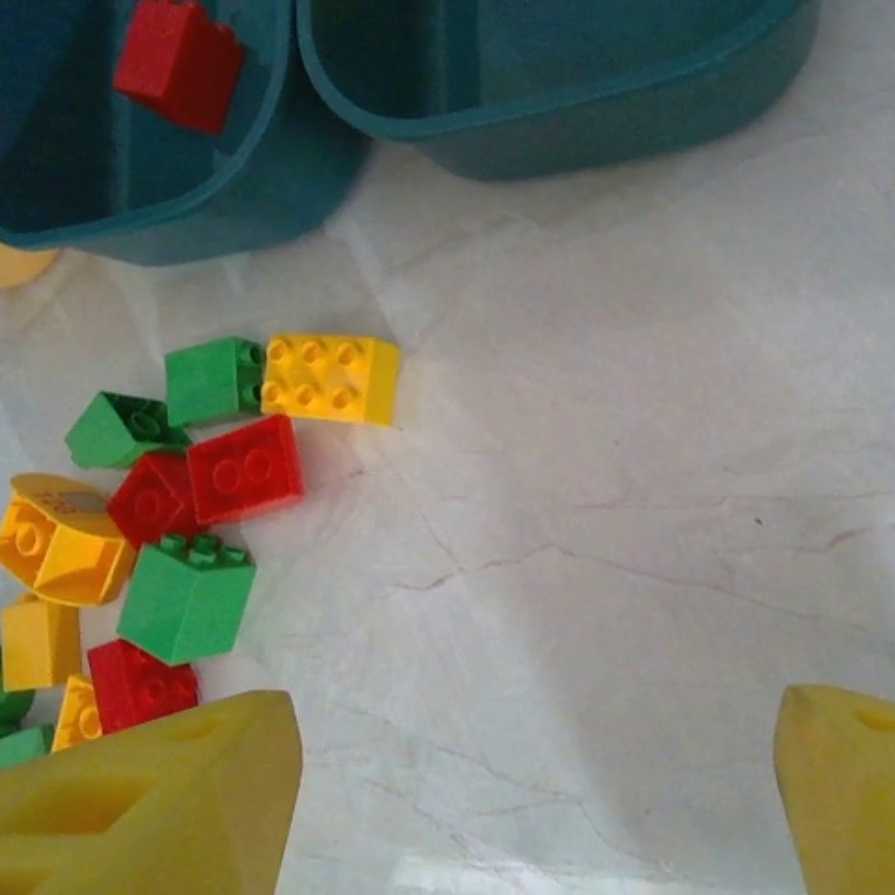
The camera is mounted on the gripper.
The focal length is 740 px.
Would a straight-line move of 7 cm from the gripper's fingertips be enough to reach the teal tub seen at <640, 103>? (Y/N)
=> N
What displacement of the yellow brick seen at <321, 377>, in camera-frame left/right, up/down and forward/back, would make it coincide with the green brick seen at <189, 588>? Report lengths in centimetres.
=> Left: 5.1 cm, down: 7.9 cm and forward: 0.2 cm
